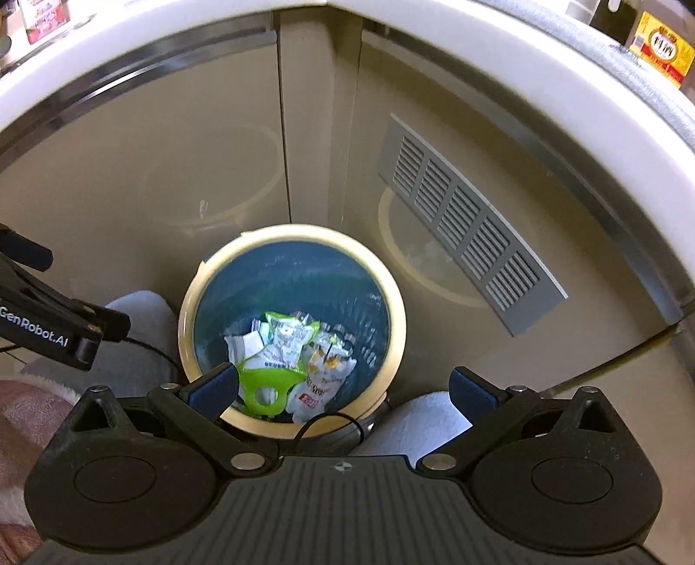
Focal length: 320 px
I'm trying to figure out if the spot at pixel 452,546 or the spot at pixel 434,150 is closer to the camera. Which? The spot at pixel 452,546
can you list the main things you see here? trash bin with wrappers, cabinets, vent grille, countertop, black cable, robot gripper
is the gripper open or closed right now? wide open
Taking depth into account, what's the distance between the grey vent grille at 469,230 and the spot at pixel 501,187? 59 mm
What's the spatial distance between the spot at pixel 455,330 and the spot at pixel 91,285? 479 mm
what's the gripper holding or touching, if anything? it isn't holding anything, there's just empty space between its fingers.
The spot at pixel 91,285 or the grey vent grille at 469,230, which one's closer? The grey vent grille at 469,230
